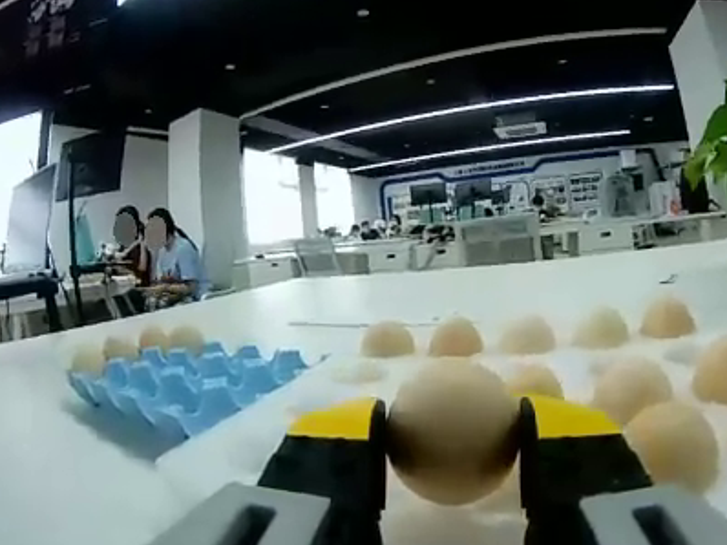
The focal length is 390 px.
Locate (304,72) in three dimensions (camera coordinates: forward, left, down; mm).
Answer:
(3716, 731, -2090)

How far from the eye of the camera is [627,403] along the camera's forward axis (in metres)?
0.128

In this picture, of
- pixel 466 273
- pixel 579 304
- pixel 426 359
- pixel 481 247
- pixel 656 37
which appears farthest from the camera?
pixel 656 37

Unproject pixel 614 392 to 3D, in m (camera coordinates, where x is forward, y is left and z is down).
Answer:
(0.137, -0.105, 0.057)

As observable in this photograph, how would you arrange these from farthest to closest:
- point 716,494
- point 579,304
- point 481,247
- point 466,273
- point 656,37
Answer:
point 656,37, point 481,247, point 466,273, point 579,304, point 716,494

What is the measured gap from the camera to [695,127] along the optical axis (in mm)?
2386

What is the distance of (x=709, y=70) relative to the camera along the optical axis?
1.826m

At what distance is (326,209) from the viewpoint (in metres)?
5.632

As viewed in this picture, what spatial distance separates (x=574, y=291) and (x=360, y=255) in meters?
2.669

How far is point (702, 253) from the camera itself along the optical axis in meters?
0.584

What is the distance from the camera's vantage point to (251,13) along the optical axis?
8.345 feet

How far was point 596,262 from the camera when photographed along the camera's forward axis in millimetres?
746

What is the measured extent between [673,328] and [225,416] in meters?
0.295

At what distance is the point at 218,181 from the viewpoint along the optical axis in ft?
14.623

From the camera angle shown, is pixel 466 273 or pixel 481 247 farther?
pixel 481 247

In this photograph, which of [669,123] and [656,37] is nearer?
[656,37]

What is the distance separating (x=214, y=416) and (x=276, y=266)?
10.783 ft

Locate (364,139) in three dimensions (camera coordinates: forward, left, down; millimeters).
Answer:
(5408, 30, -1917)

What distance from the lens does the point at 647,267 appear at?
572 millimetres

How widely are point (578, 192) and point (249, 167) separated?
4.589m

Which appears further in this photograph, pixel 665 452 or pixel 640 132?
pixel 640 132

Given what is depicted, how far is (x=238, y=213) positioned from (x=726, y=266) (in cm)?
494.0

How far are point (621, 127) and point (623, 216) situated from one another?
213.7 centimetres
